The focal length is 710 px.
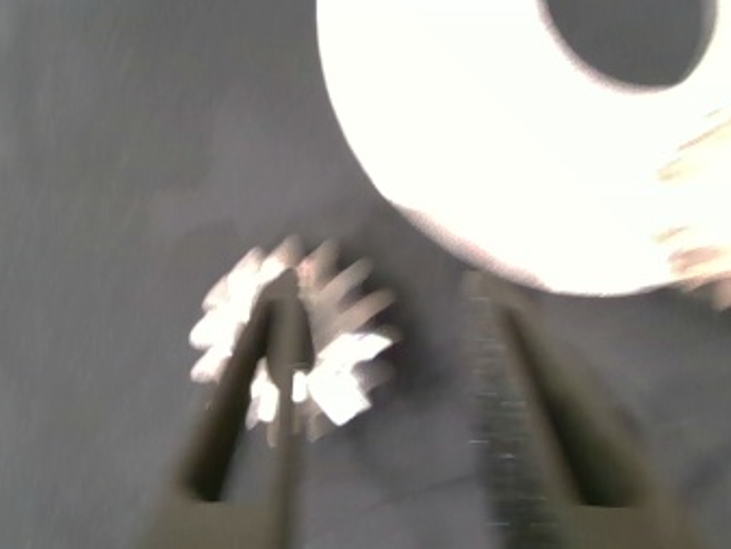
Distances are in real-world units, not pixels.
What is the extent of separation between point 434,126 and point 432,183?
13 mm

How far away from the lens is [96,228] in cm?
17.3

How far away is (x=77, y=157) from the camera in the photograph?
17.2cm

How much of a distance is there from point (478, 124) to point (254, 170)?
54mm

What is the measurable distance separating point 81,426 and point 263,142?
8.6cm

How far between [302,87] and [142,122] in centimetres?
4.0

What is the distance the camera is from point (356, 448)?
177mm

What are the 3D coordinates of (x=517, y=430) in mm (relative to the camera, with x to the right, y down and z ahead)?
(20, 21, 96)

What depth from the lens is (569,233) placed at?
170 mm

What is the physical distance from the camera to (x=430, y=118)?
16.8 centimetres

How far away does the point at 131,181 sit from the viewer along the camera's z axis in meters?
0.172

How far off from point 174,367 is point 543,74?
0.113m

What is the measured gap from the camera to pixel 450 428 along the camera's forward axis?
0.177 m

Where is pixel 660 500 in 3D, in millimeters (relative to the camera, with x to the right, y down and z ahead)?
(33, 25, 79)

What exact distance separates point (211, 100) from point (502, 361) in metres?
0.104

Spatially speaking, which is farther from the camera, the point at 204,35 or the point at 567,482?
the point at 204,35

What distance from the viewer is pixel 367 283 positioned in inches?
6.89

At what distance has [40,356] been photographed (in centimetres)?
17.3

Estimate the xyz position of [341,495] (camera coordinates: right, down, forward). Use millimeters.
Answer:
(-6, 57, 177)

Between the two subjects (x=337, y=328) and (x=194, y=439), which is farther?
(x=337, y=328)
